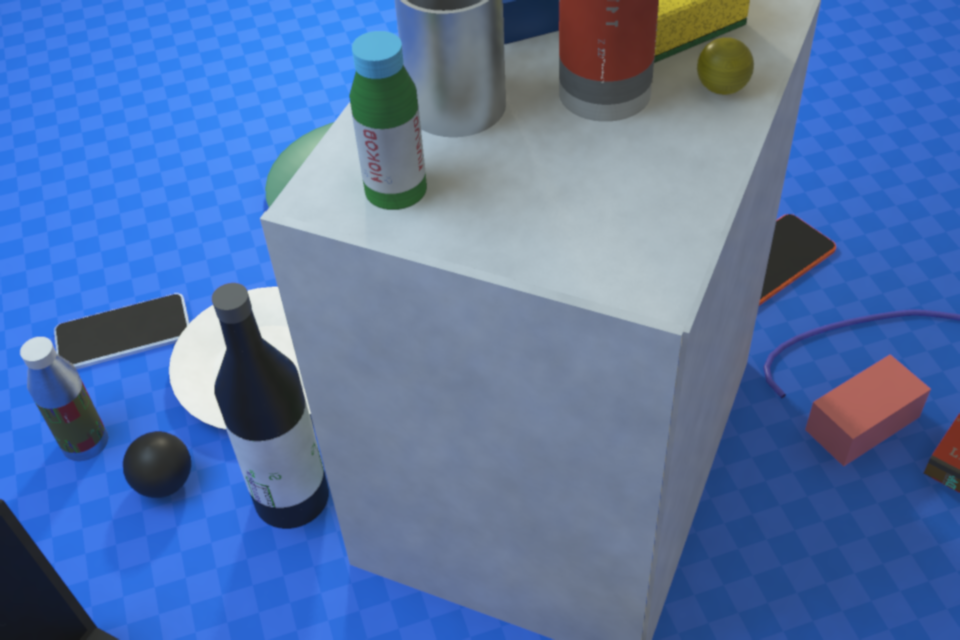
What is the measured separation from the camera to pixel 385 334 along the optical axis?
811mm

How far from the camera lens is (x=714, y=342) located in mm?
853

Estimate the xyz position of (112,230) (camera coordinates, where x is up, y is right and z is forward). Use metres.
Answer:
(0.111, -0.455, 1.440)

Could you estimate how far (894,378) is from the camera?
117.7 centimetres

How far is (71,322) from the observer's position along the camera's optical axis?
52.40 inches

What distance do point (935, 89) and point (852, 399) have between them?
0.59m

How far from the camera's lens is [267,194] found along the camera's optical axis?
56.70 inches

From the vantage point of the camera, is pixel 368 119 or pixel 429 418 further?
pixel 429 418

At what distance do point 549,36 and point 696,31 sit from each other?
11.1cm

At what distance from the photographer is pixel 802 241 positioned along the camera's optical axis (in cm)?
136.3

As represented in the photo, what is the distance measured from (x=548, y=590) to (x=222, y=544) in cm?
34.4

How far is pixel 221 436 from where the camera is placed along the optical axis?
122.6cm

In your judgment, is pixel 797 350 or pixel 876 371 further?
pixel 797 350

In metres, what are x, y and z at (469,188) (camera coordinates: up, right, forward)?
(0.088, -0.007, 0.782)

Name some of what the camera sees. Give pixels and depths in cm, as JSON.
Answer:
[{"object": "bottle", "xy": [386, 123], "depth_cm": 71.6}]

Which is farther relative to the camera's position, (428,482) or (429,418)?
(428,482)

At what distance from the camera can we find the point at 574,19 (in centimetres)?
76.9

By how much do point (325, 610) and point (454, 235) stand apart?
1.594ft
